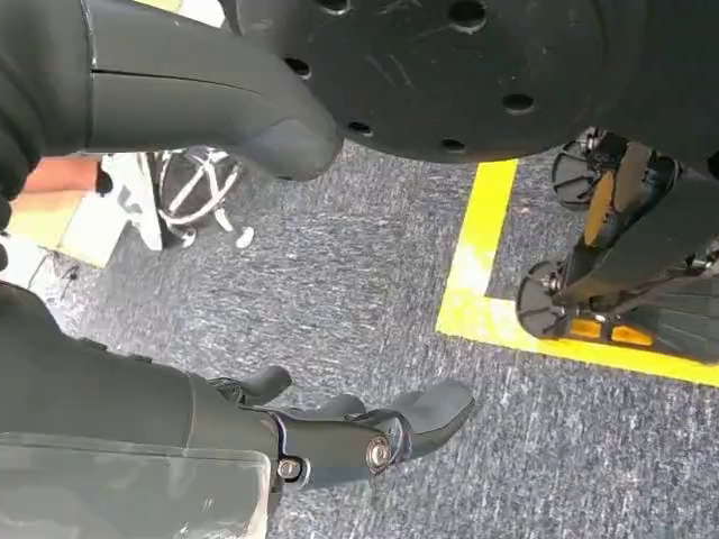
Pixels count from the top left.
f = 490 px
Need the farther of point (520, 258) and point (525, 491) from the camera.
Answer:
point (520, 258)
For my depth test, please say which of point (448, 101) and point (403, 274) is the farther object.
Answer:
point (403, 274)
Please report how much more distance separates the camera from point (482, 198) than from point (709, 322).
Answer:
approx. 202 mm
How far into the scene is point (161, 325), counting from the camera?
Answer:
approx. 945 mm
